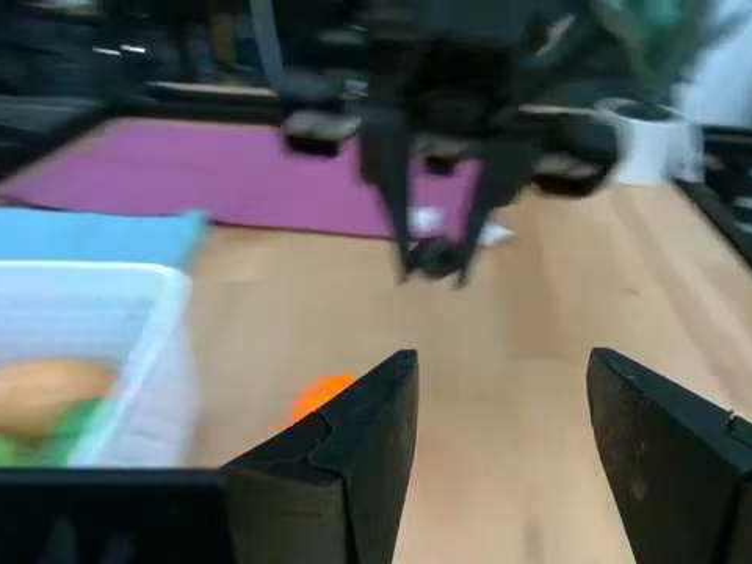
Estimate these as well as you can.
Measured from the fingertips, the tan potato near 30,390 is 248 mm away.
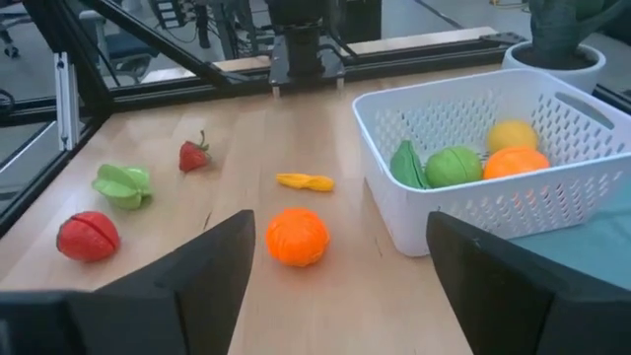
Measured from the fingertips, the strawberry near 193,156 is 324 mm away.
